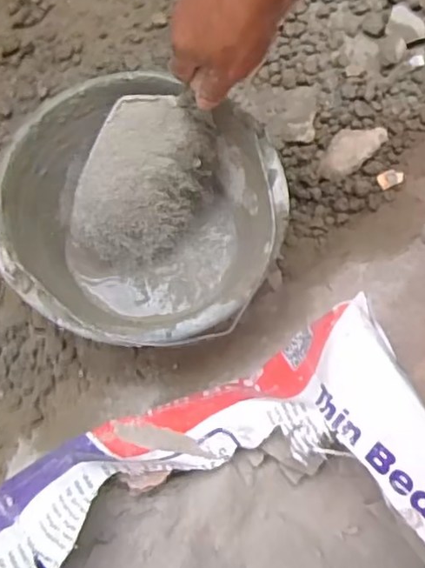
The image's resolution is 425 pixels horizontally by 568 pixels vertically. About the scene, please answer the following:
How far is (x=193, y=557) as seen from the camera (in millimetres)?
500

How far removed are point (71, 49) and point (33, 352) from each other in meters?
0.364

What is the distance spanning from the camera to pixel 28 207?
0.573m

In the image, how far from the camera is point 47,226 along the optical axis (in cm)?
59.2

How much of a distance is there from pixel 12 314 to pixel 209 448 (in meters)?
0.270

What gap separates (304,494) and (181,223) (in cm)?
27.0

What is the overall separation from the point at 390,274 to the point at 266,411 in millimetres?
222

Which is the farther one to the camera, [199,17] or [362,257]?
[362,257]

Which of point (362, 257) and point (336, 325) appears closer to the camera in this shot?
point (336, 325)

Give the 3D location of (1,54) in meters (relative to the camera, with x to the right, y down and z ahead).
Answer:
(-0.244, -0.267, 0.735)

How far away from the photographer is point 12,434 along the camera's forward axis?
629mm

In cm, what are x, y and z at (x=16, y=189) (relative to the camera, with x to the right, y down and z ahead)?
(-16.9, -8.3, 56.0)

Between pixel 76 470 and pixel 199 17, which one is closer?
pixel 199 17

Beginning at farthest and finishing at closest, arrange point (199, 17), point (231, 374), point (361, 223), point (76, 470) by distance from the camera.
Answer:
1. point (361, 223)
2. point (231, 374)
3. point (76, 470)
4. point (199, 17)

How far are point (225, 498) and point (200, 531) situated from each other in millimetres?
31

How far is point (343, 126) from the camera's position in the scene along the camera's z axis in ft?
2.401

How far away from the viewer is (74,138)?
23.63 inches

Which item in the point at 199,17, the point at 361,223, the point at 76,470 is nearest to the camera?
the point at 199,17

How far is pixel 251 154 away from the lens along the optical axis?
57.8 centimetres

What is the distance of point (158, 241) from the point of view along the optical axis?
2.004 feet

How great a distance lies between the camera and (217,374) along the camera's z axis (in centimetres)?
62.3

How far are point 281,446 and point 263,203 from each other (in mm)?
217

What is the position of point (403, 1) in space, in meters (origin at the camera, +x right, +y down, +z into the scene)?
(0.244, -0.361, 0.763)
